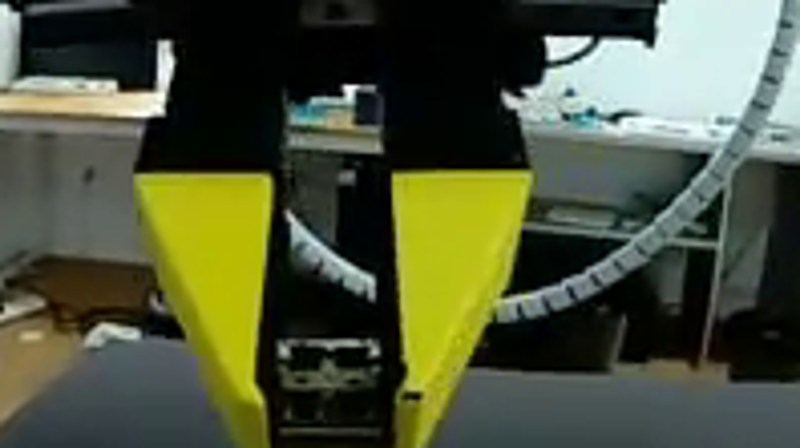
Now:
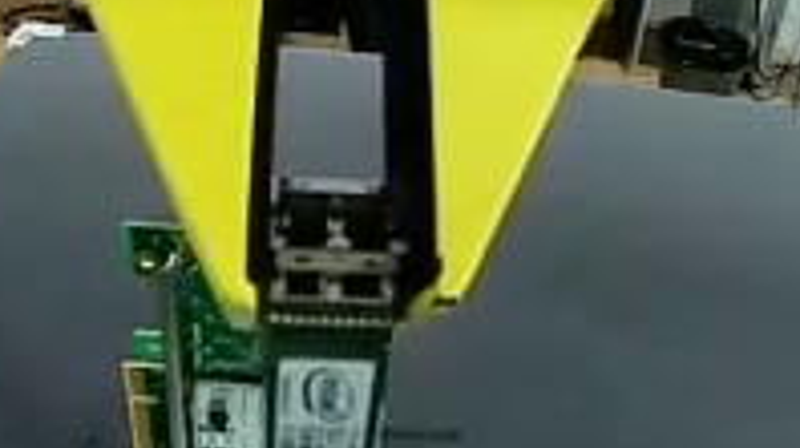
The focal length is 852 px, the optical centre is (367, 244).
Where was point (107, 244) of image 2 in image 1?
out of view
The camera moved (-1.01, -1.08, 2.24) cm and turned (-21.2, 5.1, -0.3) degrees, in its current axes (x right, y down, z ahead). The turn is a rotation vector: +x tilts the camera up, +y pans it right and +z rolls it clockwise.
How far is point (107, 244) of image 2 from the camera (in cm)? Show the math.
In image 1: out of view, so can't triangulate
Estimated depth ≈ 42.7 cm
